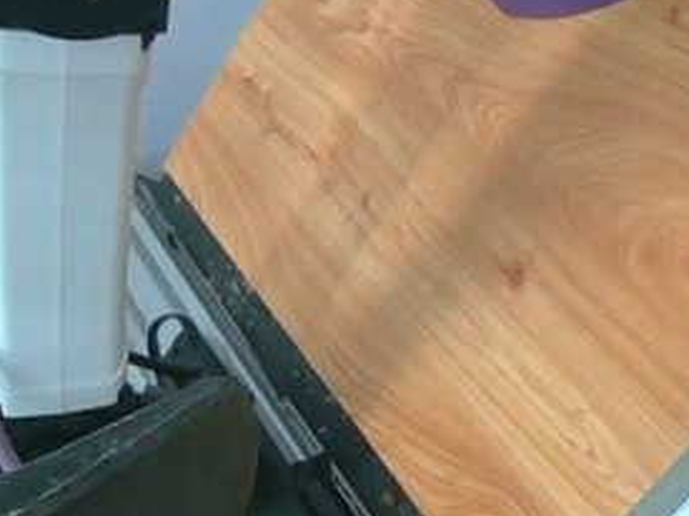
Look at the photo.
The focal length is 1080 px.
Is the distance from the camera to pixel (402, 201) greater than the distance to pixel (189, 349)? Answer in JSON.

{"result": false}

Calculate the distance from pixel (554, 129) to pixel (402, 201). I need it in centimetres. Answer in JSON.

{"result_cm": 10.7}

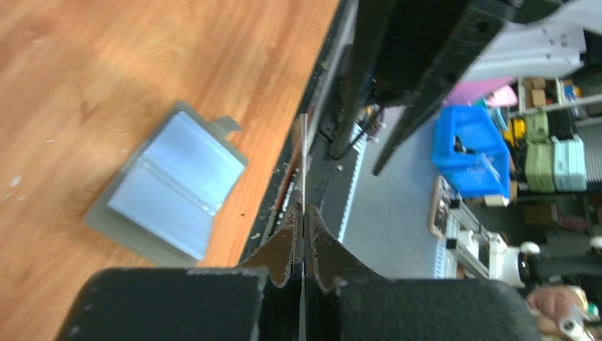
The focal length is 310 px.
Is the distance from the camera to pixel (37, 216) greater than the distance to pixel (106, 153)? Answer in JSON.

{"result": false}

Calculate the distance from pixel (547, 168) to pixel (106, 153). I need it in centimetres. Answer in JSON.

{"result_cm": 442.9}

